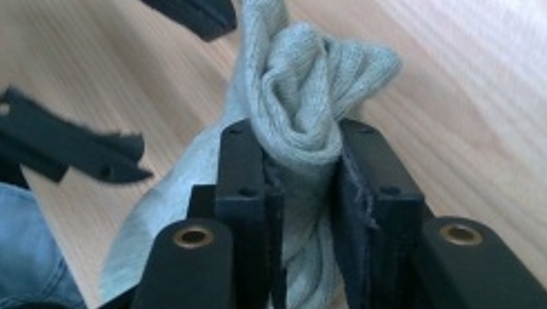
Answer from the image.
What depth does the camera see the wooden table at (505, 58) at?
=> around 0.128 meters
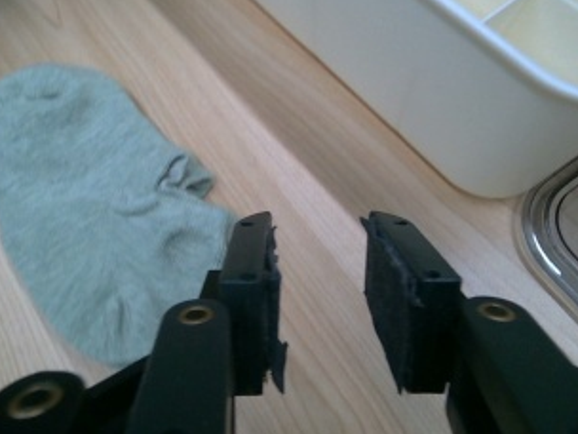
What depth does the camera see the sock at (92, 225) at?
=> around 0.181 meters
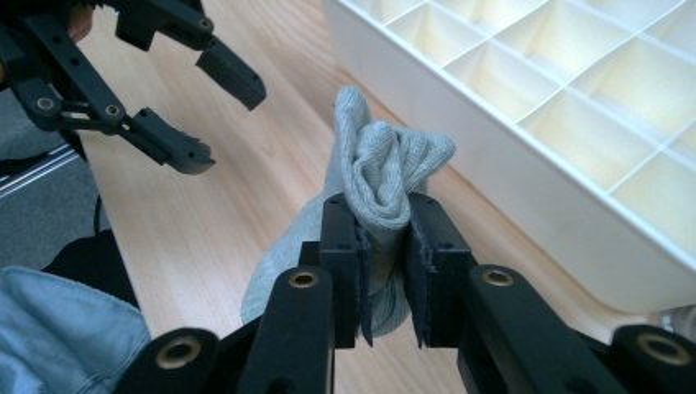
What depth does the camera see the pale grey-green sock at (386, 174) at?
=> around 0.093 meters
